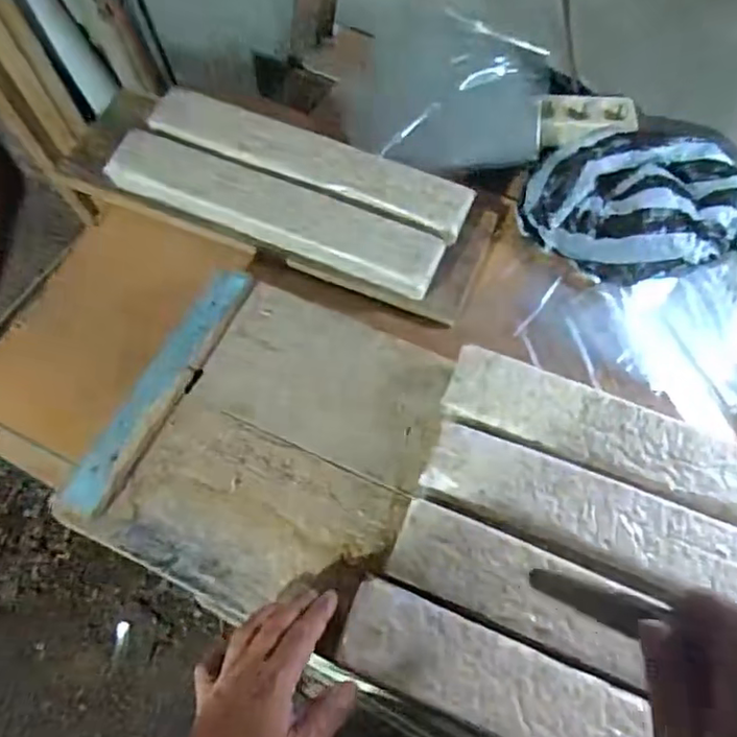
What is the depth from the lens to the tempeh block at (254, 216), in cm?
69.1
